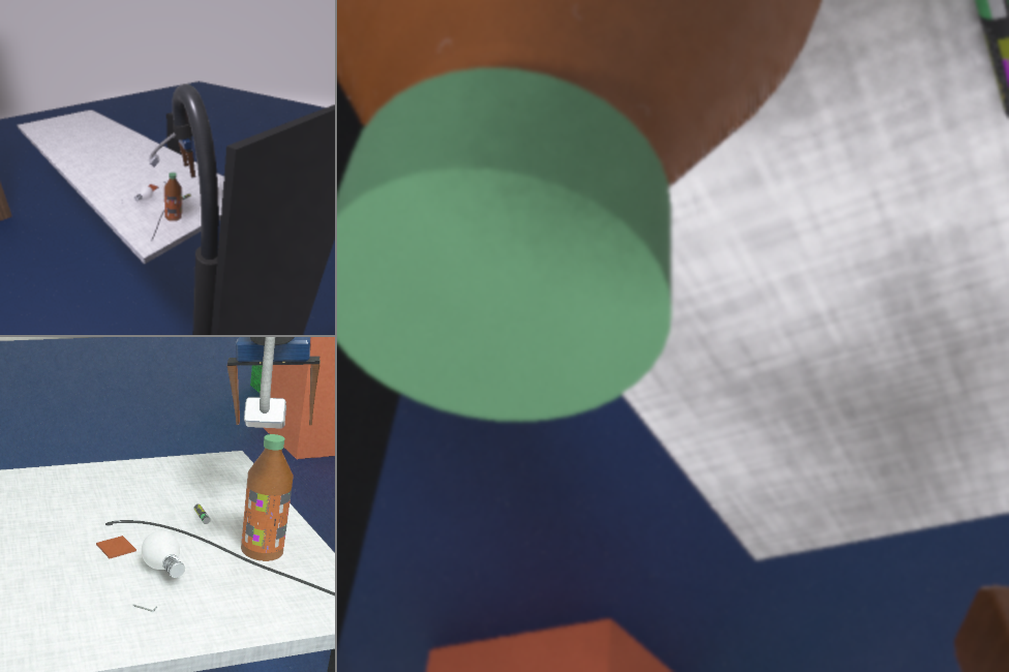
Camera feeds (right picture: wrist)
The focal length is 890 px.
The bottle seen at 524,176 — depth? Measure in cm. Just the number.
6.3
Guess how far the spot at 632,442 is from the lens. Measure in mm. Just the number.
1647
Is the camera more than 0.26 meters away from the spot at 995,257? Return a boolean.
True
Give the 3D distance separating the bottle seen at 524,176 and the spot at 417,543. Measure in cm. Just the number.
202.3
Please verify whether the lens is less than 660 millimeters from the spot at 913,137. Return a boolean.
True
